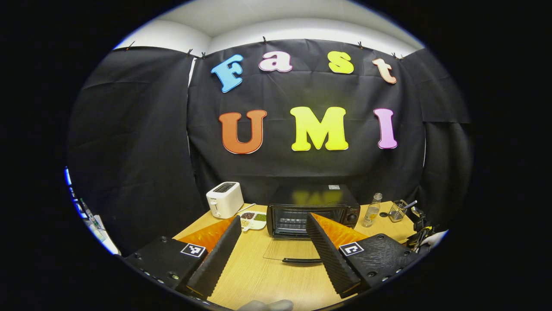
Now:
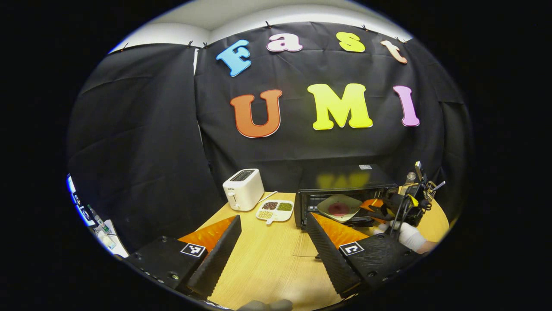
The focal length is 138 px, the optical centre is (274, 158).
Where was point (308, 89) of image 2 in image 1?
[291, 111]
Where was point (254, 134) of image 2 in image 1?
[237, 150]
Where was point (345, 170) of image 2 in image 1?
[318, 189]
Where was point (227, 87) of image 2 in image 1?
[217, 102]
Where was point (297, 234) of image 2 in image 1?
[270, 241]
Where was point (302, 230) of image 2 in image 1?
[274, 237]
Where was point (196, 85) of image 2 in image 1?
[189, 96]
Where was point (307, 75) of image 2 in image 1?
[291, 97]
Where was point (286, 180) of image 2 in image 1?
[263, 194]
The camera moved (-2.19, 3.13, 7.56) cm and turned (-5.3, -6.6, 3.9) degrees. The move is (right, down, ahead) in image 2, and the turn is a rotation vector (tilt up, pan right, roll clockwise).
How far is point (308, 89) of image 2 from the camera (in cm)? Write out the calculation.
Match in image 1: (291, 111)
Lens distortion: too large to triangulate
Depth ≈ 64.4 cm
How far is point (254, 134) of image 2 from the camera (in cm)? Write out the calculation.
Match in image 1: (237, 150)
Lens distortion: small
With the camera's turn undone = (237, 150) rotated by (5.3, 6.6, -3.9) degrees = (252, 139)
Shift in y = 139 - 134 = 5 px, too small to triangulate
Depth ≈ 72.3 cm
